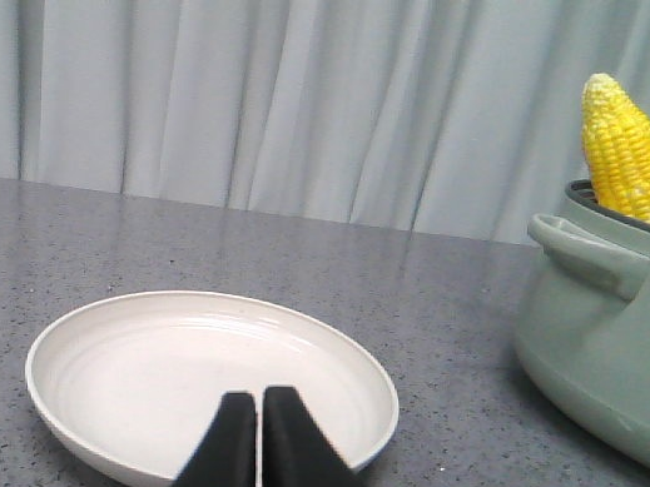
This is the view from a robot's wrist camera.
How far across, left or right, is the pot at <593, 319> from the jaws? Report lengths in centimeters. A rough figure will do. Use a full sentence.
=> The side offset from the fingertips to the pot at <593, 319> works out to 19 centimeters right.
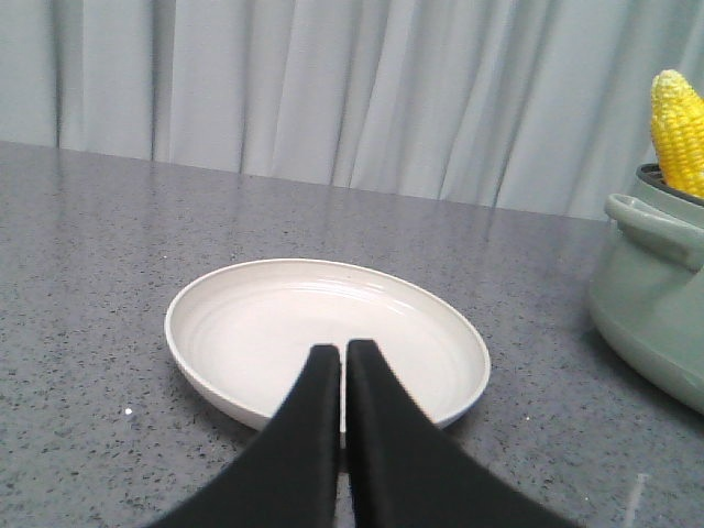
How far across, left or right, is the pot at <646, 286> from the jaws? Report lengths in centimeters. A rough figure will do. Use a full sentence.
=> The side offset from the fingertips to the pot at <646, 286> works out to 21 centimeters right.
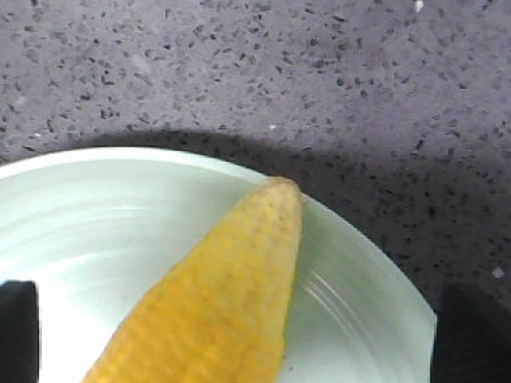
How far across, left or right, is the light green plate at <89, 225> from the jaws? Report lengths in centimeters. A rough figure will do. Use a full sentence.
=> The side offset from the fingertips to the light green plate at <89, 225> works out to 4 centimeters left.
